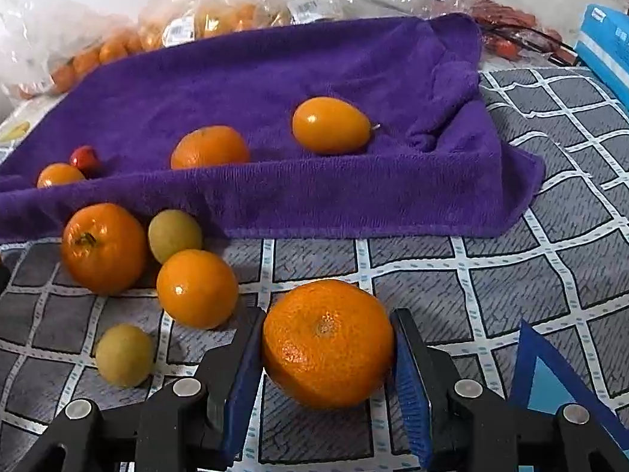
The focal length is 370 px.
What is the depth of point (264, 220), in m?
0.164
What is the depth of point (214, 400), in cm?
7.1
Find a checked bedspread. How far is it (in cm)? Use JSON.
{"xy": [622, 236], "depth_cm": 13.0}
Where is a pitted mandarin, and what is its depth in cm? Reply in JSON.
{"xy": [327, 344], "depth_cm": 9.3}
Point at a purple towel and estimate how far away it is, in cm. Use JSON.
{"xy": [291, 79], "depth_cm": 27.5}
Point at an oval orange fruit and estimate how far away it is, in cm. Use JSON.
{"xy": [331, 124], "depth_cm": 18.7}
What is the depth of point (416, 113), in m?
0.221
